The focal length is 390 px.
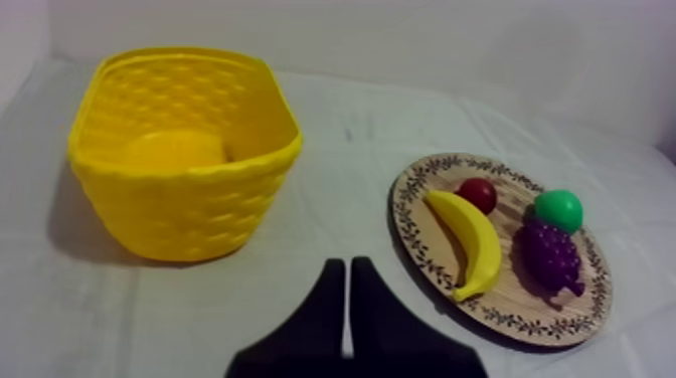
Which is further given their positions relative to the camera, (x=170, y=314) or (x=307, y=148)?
(x=307, y=148)

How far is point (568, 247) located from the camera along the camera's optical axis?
384 mm

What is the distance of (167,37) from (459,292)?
60.6 cm

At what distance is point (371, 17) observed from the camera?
0.646 meters

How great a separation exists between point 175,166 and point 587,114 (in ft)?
3.229

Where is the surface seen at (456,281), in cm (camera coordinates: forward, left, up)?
(36.8, -11.8, -8.9)

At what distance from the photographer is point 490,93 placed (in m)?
0.788

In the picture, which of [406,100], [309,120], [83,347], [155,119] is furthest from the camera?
[406,100]

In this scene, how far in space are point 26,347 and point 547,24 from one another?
973 millimetres

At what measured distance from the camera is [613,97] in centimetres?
84.5

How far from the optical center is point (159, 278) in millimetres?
301

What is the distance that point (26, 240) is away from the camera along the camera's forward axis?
11.02 inches

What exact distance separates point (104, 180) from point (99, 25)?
1.656 ft

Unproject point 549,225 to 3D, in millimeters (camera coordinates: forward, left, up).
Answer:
(420, -256, -41)

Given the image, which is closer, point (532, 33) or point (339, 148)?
point (339, 148)

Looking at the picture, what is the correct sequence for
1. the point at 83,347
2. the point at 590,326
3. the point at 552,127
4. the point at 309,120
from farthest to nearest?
the point at 552,127
the point at 309,120
the point at 590,326
the point at 83,347

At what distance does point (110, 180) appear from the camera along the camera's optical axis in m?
0.229

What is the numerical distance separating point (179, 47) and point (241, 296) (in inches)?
11.30

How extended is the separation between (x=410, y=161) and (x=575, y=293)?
284 mm

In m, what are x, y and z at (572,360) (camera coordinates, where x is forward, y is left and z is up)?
(0.324, -0.245, -0.176)

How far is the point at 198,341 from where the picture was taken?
269 millimetres

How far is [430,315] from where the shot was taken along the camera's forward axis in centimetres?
34.2

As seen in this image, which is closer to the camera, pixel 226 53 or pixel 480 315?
pixel 480 315
